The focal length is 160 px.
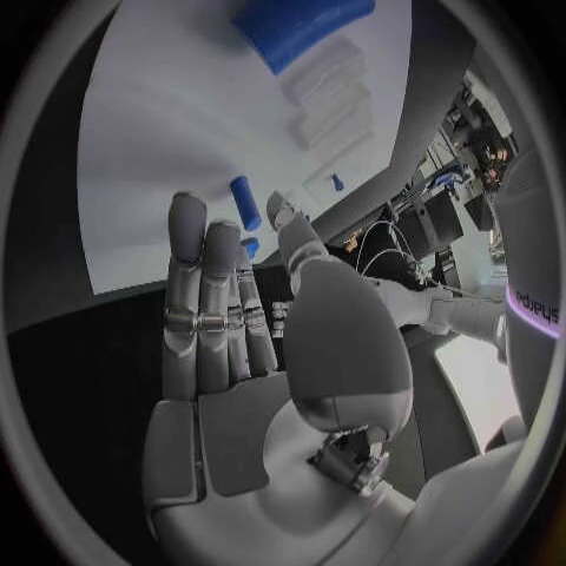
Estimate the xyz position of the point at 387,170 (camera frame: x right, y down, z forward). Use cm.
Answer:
(24.6, -20.4, 27.7)

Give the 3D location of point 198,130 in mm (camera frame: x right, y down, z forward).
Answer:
(-53, -81, 79)

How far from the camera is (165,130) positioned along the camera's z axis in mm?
65

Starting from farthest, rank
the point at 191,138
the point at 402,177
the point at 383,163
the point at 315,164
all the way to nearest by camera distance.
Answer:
the point at 402,177 → the point at 383,163 → the point at 315,164 → the point at 191,138

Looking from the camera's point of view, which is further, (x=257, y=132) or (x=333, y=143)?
(x=333, y=143)

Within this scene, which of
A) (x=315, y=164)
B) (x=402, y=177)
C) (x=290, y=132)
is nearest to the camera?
(x=290, y=132)

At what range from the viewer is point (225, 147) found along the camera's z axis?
10.3 centimetres

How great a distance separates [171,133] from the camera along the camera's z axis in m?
0.07

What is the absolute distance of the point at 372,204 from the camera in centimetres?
49.6

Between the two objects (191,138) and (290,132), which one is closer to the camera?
(191,138)

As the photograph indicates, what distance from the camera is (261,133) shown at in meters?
0.11

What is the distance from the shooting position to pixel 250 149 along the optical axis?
11.5 cm

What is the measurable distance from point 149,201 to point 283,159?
12.9 centimetres

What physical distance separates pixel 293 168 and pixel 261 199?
0.05m

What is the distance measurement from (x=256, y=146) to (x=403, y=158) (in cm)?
35.4

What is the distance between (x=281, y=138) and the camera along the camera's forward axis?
4.69 inches

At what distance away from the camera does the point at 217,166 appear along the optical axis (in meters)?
0.12

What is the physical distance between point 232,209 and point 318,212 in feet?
0.70

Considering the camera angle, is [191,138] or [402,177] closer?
[191,138]

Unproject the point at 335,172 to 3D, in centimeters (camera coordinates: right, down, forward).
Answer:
(8.1, -12.6, 19.9)

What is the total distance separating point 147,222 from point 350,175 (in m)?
0.28

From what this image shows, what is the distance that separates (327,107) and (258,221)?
0.337 ft

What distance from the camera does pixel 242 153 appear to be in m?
0.12
